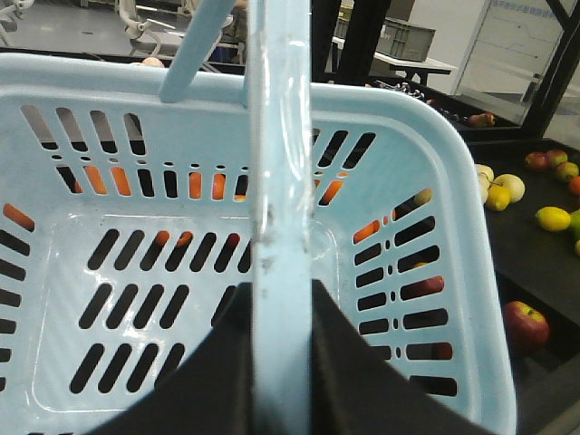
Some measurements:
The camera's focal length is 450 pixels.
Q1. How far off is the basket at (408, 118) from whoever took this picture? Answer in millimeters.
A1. 241 millimeters.

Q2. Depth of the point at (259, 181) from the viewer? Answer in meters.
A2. 0.101 meters.

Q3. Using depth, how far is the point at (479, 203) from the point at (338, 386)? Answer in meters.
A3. 0.186 meters.

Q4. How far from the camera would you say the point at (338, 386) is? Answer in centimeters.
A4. 7.0 centimeters.

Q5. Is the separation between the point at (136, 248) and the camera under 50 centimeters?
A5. Yes.

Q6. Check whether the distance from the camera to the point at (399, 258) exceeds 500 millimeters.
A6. No.

